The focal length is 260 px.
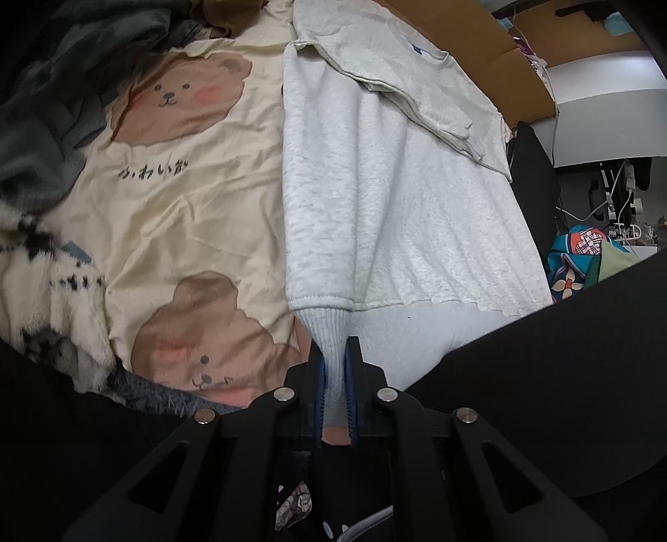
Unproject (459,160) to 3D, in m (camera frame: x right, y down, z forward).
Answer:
(0.262, -0.241, 0.434)

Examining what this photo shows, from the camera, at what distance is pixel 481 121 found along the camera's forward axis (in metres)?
0.477

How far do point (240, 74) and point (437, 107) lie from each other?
376mm

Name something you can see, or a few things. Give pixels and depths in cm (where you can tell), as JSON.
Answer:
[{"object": "cardboard box", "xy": [492, 50]}, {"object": "pale grey sweatshirt", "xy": [399, 200]}, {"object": "cream bear-print bedsheet", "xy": [187, 200], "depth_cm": 25.6}, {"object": "black garment", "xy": [533, 179], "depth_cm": 50.4}]

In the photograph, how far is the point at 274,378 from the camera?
1.017 feet

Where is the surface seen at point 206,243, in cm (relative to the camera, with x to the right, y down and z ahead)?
(-13.7, -4.2, 26.5)

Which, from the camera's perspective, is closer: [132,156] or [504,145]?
[132,156]

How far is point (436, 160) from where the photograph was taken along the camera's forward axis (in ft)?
1.258

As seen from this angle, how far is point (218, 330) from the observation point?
0.283 m

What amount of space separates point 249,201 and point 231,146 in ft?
0.254

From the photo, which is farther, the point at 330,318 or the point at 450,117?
the point at 450,117

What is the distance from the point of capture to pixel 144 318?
231mm

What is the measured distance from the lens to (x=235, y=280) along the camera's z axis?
0.934 ft

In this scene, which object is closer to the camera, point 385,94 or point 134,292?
point 134,292

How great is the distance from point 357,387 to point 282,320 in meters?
0.236

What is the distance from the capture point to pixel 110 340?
0.211 meters

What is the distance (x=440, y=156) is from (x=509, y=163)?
326 mm

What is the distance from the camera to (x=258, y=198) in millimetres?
291
